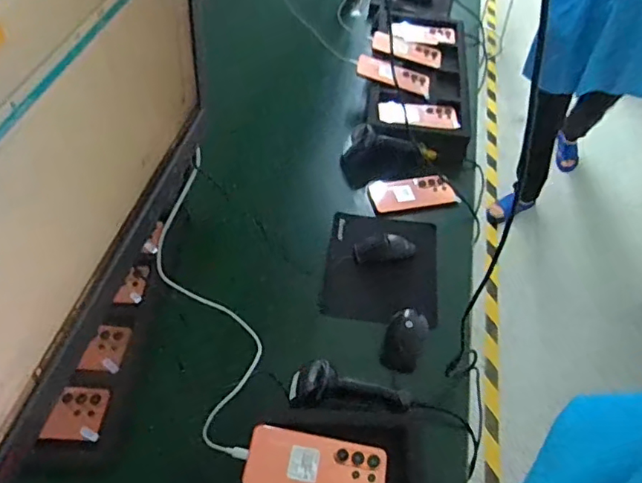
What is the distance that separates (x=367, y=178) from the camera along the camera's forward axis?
1131mm

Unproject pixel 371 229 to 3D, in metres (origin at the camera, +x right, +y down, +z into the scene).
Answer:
(0.098, -0.020, 1.023)

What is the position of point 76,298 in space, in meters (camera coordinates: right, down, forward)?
(-0.159, 0.038, 0.362)

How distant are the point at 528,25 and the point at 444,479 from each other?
2.409 metres

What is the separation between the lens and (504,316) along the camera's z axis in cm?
201.4

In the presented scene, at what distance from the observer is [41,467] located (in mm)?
695

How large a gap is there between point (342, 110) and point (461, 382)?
65.7 centimetres

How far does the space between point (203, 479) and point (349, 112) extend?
2.745 ft

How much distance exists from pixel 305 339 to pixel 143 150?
522 mm

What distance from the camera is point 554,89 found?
5.737 ft

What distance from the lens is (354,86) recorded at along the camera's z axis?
1226mm

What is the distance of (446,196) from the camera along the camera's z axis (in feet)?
3.530

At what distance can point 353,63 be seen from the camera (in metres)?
1.230

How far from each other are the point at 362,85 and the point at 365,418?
780 millimetres

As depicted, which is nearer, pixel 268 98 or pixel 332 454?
pixel 332 454

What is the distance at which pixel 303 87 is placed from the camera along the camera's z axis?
1167 millimetres

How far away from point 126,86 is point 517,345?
1.874 metres

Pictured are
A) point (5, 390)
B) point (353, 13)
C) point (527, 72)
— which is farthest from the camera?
point (527, 72)

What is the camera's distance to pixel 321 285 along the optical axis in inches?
36.95

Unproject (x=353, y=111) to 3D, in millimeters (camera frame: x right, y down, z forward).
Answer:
(74, -285, 1217)

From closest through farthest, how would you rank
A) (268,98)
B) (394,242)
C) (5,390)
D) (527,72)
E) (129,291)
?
(5,390), (129,291), (394,242), (268,98), (527,72)

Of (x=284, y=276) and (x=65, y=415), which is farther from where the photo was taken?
(x=284, y=276)

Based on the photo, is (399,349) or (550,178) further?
(550,178)
